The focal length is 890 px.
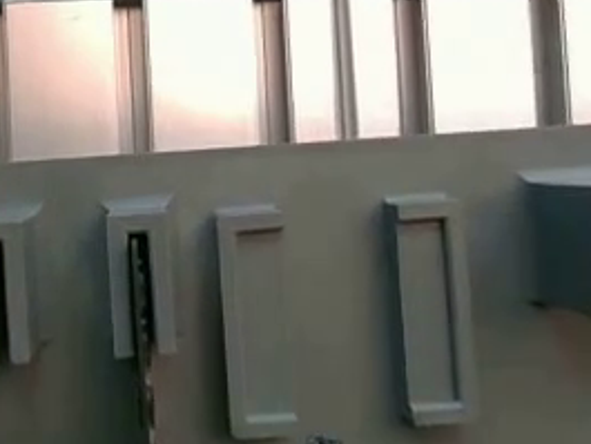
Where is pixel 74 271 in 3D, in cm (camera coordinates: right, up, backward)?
(-6.0, -1.3, -23.7)

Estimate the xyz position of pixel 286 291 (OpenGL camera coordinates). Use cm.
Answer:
(-0.3, -1.8, -24.7)

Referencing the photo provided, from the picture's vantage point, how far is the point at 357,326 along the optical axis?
9.92 inches

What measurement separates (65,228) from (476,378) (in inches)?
4.54

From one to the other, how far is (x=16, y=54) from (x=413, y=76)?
113mm

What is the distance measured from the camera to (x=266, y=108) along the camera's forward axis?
0.251 meters

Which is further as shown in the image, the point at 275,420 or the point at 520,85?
the point at 520,85

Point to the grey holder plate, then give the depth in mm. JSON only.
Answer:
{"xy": [328, 179], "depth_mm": 248}

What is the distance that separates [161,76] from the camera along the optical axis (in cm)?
24.3

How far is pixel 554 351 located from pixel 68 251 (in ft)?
0.449

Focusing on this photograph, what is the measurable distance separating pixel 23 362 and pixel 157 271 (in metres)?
0.051

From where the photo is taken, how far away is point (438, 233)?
246 millimetres

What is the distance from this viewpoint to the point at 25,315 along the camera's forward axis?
0.215 meters

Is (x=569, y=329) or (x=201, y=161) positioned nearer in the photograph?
(x=201, y=161)

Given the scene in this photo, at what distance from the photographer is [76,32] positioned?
0.239 metres

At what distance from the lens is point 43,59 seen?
0.237 meters

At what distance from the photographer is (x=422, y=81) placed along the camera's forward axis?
26.0 centimetres
